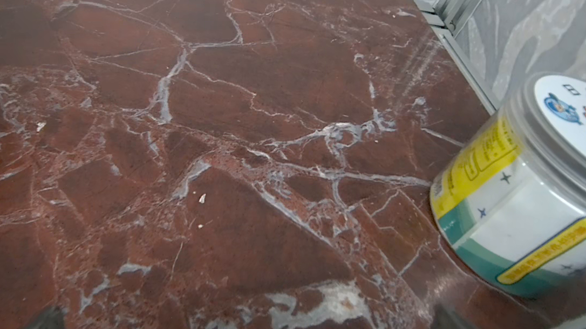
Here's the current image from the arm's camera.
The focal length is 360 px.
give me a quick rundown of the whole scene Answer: A reddish-brown stone-look surface with pale veins fills most of the view. A jar with a white, yellow and teal label stands at the right edge, partly cut off by the frame. A few tiny pale crumbs or flecks lie on the surface, and a grey patterned area shows past the edge at top right.
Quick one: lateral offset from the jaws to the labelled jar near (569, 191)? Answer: 0.143 m to the right
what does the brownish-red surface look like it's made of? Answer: polished marble or similar stone
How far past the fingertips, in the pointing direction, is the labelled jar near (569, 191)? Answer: 0.069 m
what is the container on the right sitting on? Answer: The container is sitting on the reddish-brown veined surface.
